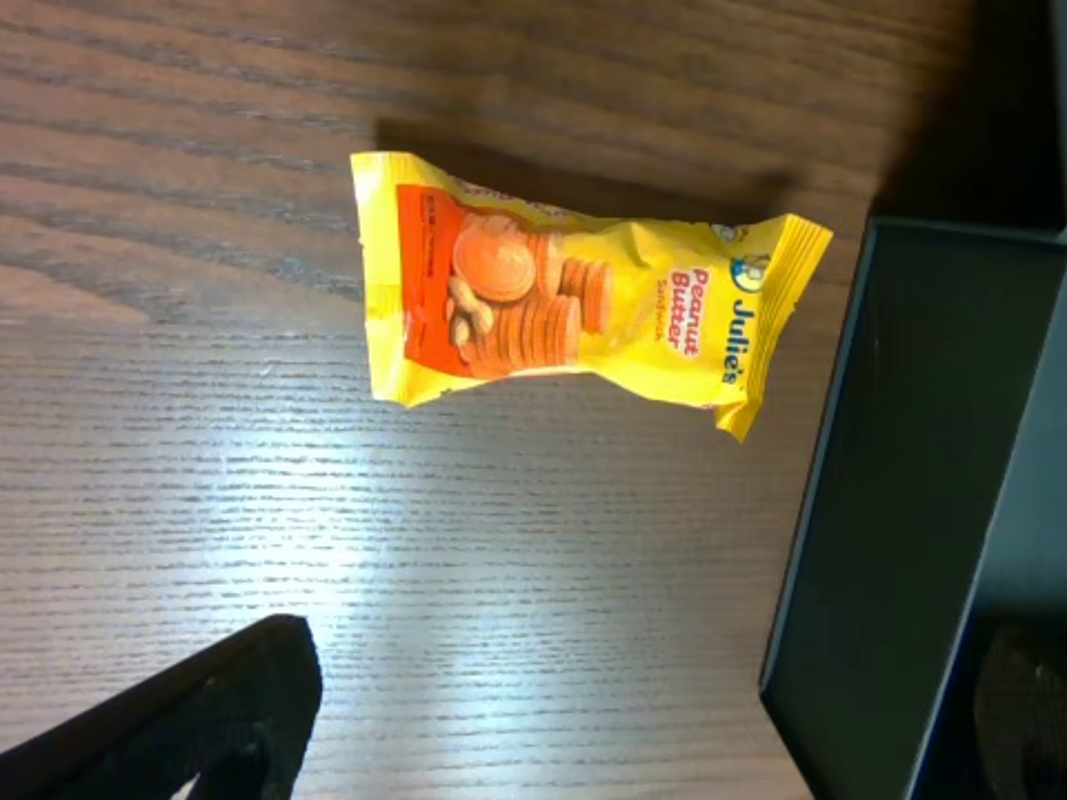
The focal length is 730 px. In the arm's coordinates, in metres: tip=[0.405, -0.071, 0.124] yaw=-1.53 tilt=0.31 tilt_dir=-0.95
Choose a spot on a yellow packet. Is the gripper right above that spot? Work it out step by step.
Yellow packet: at (521, 287)
Going straight down, the gripper lands at: (525, 387)
Error right in the picture ~ -0.004 m
Error up in the picture ~ 0.035 m
Picture right, in the arm's axes = (cos(yaw), sin(yaw)) = (cos(-1.53), sin(-1.53)) = (0.041, -0.999)
Picture up, in the arm's axes = (-sin(yaw), cos(yaw)) = (0.999, 0.041)
Move = error right * picture right + error up * picture up = -0.004 * (0.041, -0.999) + 0.035 * (0.999, 0.041) = (0.035, 0.005) m
Target = tip + move = (0.405, -0.071) + (0.035, 0.005) = (0.440, -0.066) m
Distance to move = sqrt(0.035**2 + 0.005**2) = 0.035 m
Lined up (within 0.02 m)? 0.035 >= 0.02, so no
